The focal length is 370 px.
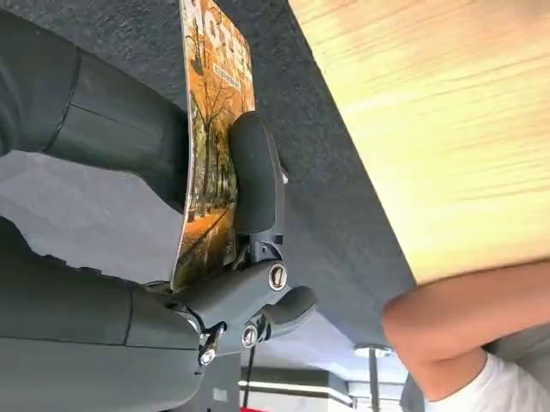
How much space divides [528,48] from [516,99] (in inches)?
1.47

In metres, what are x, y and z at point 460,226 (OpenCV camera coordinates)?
(0.180, 0.020, 0.380)

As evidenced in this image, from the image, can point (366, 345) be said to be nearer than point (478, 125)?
No

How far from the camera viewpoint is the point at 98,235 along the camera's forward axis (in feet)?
7.344

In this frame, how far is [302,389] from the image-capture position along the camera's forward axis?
4.910 m

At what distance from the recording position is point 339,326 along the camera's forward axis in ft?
10.794

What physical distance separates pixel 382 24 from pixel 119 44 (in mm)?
1091

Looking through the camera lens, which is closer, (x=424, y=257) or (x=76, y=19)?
(x=424, y=257)

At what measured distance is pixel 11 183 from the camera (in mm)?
1809

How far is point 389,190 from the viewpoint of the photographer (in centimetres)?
34.3

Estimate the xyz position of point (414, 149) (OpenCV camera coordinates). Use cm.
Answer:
(10.7, -4.4, 29.9)

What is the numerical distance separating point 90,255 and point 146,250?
1.672 feet

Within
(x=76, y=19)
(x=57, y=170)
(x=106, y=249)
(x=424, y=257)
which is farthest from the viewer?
(x=106, y=249)

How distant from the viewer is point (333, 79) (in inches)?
9.88

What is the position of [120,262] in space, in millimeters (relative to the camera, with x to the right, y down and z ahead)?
(-1118, 407, 2593)

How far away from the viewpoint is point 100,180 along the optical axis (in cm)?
171.6

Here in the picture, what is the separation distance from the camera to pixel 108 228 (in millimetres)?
2147

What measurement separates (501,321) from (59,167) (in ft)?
5.846

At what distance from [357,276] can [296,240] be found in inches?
22.69

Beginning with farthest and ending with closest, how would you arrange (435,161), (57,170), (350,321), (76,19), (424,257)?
(350,321) → (57,170) → (76,19) → (424,257) → (435,161)

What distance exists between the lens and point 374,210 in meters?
1.729

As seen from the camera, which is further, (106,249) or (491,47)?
(106,249)
